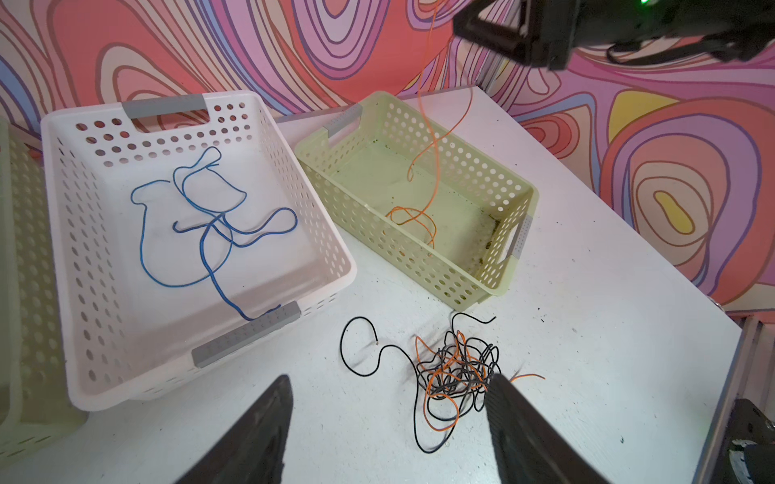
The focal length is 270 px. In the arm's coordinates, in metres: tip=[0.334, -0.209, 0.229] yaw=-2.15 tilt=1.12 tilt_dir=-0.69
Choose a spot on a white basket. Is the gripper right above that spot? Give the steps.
White basket: at (84, 251)
Going straight down, the gripper lands at: (334, 432)
Gap right in the picture ~ -0.239 m
Gap up in the picture ~ 0.121 m
Picture right, in the arm's axes = (cos(yaw), sin(yaw)) = (cos(-2.15), sin(-2.15)) = (-0.547, -0.837)
Picture up, in the arm's axes = (-sin(yaw), cos(yaw)) = (0.837, -0.547)
Move = gap right * picture right + gap up * picture up = -0.239 * (-0.547, -0.837) + 0.121 * (0.837, -0.547) = (0.232, 0.134) m
Goal = tip + move = (0.334, -0.209) + (0.232, 0.134) = (0.566, -0.075) m
Distance to move = sqrt(0.232**2 + 0.134**2) = 0.268 m
Lined up (within 0.02 m)? 0.268 >= 0.02, so no
